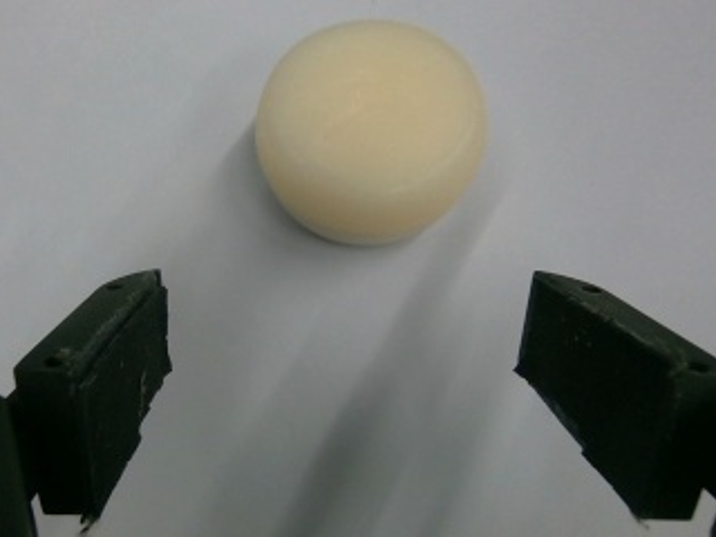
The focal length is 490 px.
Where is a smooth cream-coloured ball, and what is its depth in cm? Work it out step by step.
Location: (372, 112)
Edge pixels: (256, 132), (484, 132)
Size in the image = 484 - 256 = 228 px
Real size ≈ 6.3 cm
Distance from the camera = focal length · real size / size in the image = 490 · 6.3 / 228 = 13.5 cm
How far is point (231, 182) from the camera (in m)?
0.169
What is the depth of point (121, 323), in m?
0.076
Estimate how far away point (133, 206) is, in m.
0.169
